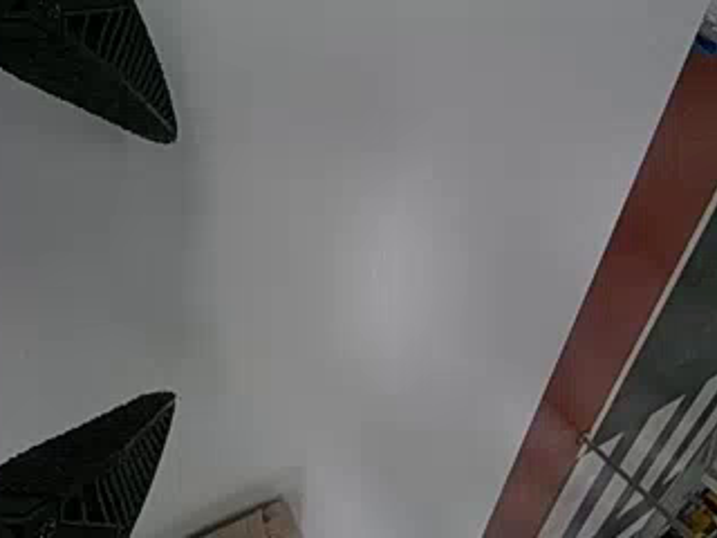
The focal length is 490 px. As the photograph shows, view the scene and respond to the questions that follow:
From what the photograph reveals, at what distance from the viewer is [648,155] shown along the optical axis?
1931 millimetres

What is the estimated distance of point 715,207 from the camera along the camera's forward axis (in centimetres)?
249.9

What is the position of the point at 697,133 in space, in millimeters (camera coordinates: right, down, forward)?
(1468, -587, 2043)

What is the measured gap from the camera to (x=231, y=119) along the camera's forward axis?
0.203 metres

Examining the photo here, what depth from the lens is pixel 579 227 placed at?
381mm

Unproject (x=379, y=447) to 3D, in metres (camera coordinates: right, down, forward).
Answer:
(0.018, 0.147, 0.399)

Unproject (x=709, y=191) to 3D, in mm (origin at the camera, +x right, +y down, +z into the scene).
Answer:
(1771, -391, 2386)

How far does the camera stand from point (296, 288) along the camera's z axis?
0.267m

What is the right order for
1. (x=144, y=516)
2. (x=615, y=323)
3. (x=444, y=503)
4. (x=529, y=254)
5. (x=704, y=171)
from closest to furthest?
1. (x=144, y=516)
2. (x=529, y=254)
3. (x=444, y=503)
4. (x=704, y=171)
5. (x=615, y=323)

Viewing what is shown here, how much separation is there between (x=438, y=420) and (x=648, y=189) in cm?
208.9

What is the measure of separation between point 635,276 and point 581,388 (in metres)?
0.785

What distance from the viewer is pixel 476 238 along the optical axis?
1.063 ft

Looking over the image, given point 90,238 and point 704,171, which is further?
point 704,171

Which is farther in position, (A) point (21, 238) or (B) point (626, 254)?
(B) point (626, 254)

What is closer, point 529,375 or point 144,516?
point 144,516

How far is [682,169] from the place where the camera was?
2132 millimetres

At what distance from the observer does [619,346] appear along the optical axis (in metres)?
2.797

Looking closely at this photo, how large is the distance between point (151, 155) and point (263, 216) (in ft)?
0.189

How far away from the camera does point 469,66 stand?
248 millimetres

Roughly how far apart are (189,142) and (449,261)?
18.4 centimetres

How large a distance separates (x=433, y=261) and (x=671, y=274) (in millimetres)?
2897

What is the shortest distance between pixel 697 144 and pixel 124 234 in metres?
2.526

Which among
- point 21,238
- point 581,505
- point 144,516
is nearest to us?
point 21,238
